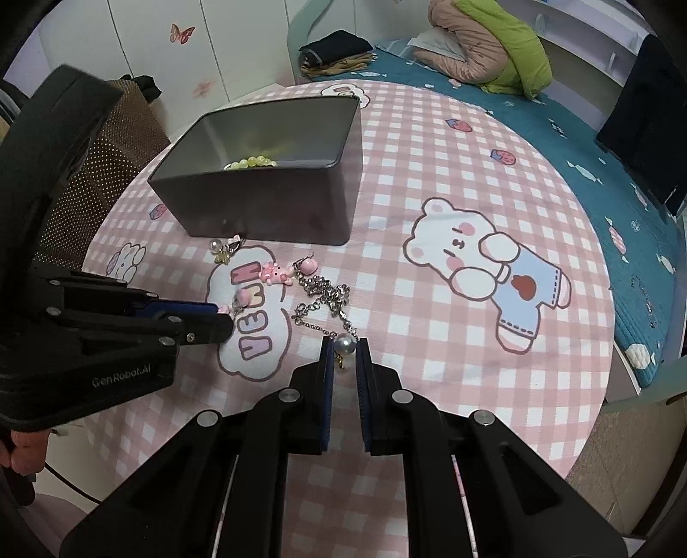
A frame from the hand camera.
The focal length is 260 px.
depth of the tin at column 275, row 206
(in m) It's about 0.153 m away.
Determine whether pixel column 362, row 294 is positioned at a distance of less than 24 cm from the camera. yep
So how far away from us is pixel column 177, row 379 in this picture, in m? 0.144 m or so.
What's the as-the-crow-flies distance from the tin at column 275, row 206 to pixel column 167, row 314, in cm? Estimated: 8.8 cm.
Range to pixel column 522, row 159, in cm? Somewhere near 21.4 cm.
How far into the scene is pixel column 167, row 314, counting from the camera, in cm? The camera is 11.1 cm from pixel column 167, row 314.
